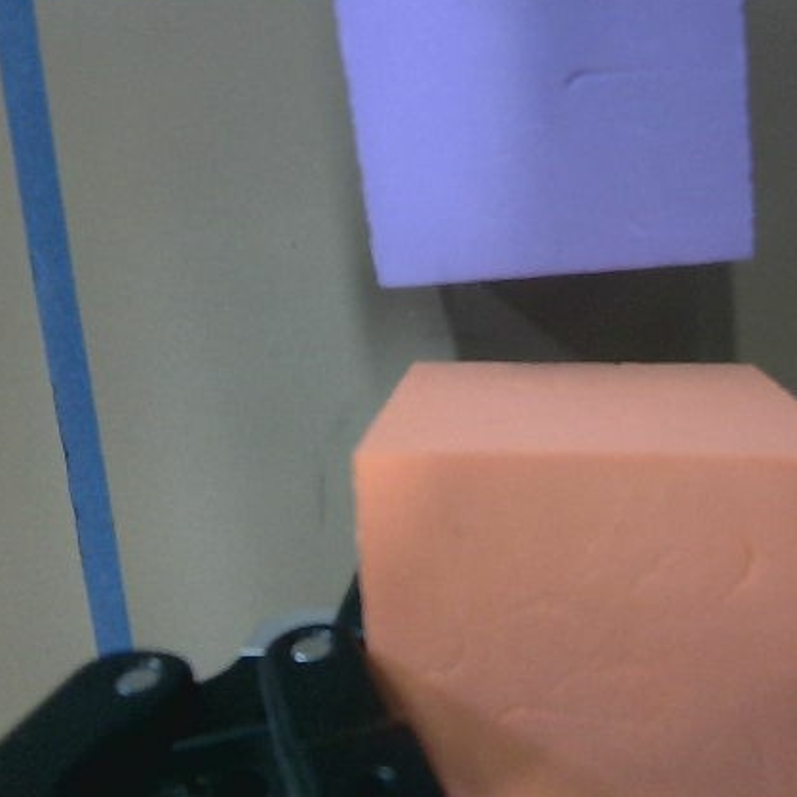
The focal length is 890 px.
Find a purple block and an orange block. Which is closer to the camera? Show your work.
Purple block: at (543, 35), depth: about 13.3 cm
Orange block: at (611, 554), depth: about 10.3 cm
Depths: 10.3 < 13.3
Answer: orange block
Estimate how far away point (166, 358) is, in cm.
21.2
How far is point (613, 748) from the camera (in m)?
0.109
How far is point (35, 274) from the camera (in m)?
0.210
